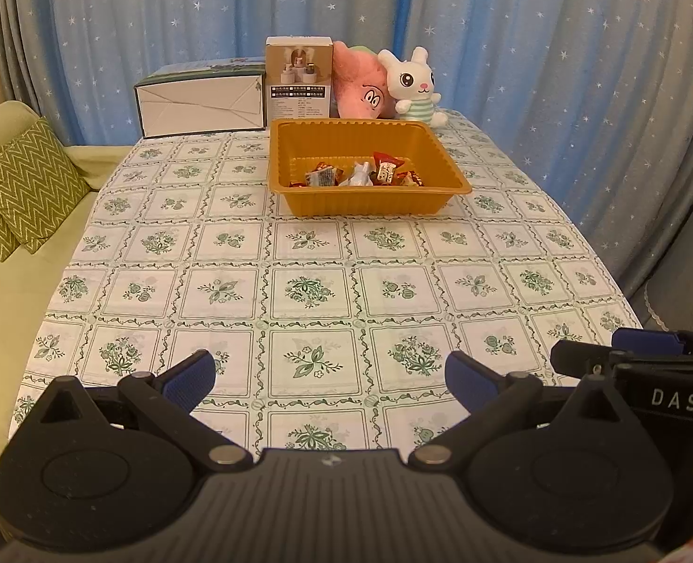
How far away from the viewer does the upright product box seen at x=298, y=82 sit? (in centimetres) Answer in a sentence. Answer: Its depth is about 61.9 centimetres.
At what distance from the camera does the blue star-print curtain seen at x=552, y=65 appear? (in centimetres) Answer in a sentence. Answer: Its depth is about 73.6 centimetres.
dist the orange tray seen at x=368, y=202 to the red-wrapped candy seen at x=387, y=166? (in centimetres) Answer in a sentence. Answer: I'd say 9.3 centimetres.
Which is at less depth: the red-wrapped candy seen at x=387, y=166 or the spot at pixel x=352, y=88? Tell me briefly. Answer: Closer: the red-wrapped candy seen at x=387, y=166
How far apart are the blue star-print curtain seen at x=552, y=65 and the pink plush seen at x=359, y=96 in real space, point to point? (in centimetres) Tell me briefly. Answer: Looks like 61.8 centimetres.
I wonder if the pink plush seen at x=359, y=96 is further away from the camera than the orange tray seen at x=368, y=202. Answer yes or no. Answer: Yes
